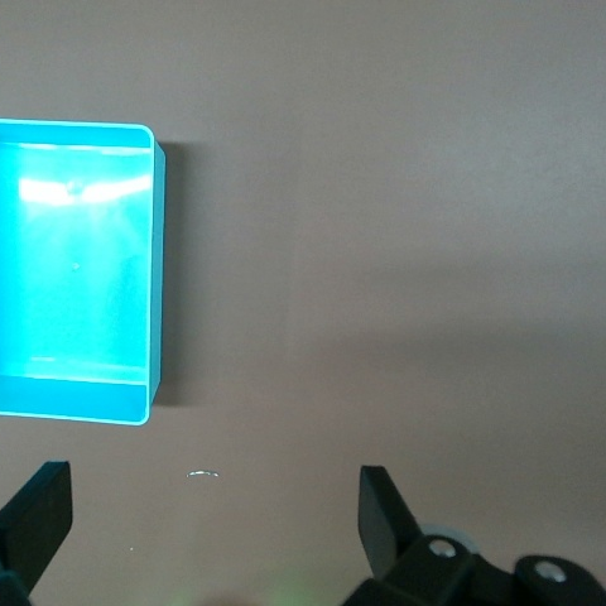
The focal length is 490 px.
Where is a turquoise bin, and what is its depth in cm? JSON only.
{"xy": [48, 208], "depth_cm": 60.5}
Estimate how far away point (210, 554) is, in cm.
68.8
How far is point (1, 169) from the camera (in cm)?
59.8
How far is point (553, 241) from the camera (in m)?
0.590
